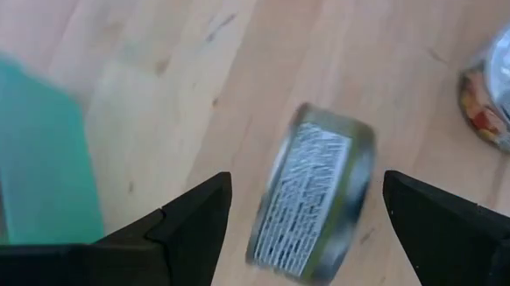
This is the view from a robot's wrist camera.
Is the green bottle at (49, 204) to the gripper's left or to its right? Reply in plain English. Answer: The side of the gripper that the green bottle at (49, 204) is on is the left.
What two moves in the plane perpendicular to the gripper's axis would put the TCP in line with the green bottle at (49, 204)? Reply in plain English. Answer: The alignment correction needed for the green bottle at (49, 204) in gripper coordinates is 14.3cm to the left and 3.8cm down.
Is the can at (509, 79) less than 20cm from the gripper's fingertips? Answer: Yep.
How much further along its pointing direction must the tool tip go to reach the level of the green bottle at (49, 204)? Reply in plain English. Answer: Along the tool axis, the green bottle at (49, 204) sits beyond the tool tip by 4.0cm.
